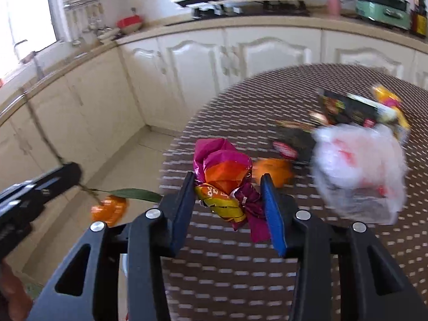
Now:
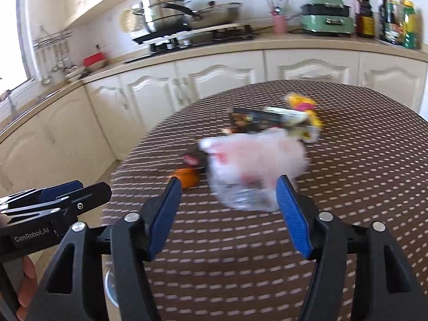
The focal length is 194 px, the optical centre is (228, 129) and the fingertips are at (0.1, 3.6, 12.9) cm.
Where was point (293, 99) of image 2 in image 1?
[380, 92]
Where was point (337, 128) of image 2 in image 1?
[416, 132]
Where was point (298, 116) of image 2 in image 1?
[389, 113]
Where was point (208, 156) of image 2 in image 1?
[317, 149]
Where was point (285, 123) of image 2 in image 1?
[378, 118]
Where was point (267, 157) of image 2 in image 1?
[384, 159]
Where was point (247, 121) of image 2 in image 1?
[340, 109]
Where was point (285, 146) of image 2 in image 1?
[393, 147]
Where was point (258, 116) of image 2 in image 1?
[350, 104]
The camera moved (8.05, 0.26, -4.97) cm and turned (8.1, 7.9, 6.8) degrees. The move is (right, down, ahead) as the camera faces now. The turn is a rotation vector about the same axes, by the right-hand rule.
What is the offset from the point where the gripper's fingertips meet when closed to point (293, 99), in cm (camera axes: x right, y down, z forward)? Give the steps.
Match in image 1: (380, 92)
Lens distortion: too large to triangulate
Estimated depth ≈ 30.3 cm
Right of the camera ≈ 10.6 cm
Down from the camera ≈ -4.9 cm
From the fingertips = (right, down, depth) - fingertips = (10.6, -4.9, 30.3) - (0.1, 3.6, 12.9) = (10.5, -8.5, 17.4) cm
Between the fingers? no
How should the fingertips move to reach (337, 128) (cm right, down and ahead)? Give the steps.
Match in image 1: (416, 132)
Lens distortion: too large to triangulate
Estimated depth ≈ 27.1 cm
Right of the camera ≈ 17.1 cm
Down from the camera ≈ -0.2 cm
From the fingertips = (right, down, depth) - fingertips = (17.1, -0.2, 27.1) - (0.1, 3.6, 12.9) = (17.0, -3.8, 14.2) cm
Between the fingers? no
